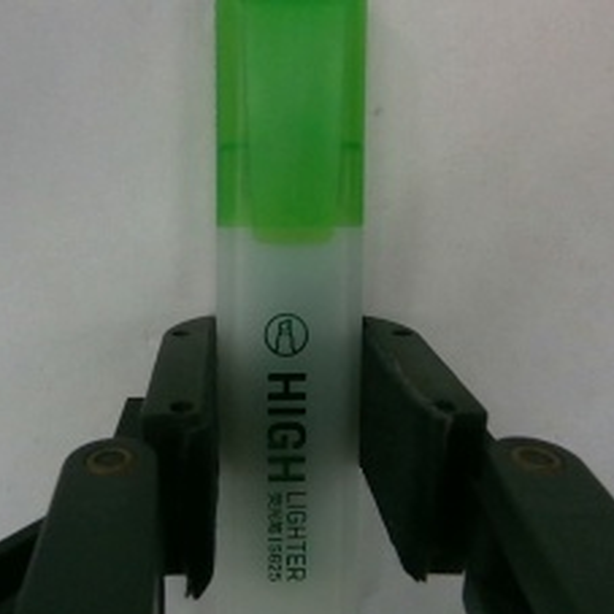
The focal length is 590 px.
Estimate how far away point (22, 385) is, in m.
0.120
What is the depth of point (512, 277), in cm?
11.7
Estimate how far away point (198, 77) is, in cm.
11.1
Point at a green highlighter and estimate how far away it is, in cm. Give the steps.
Position in the image: (290, 41)
Endpoints: (218, 324), (359, 324)
Span in pixels = 359 - 218 = 141 px
Physical span: about 2.1 cm
Distance = focal length * physical span / span in pixels = 590 * 2.1 / 141 = 8.8 cm
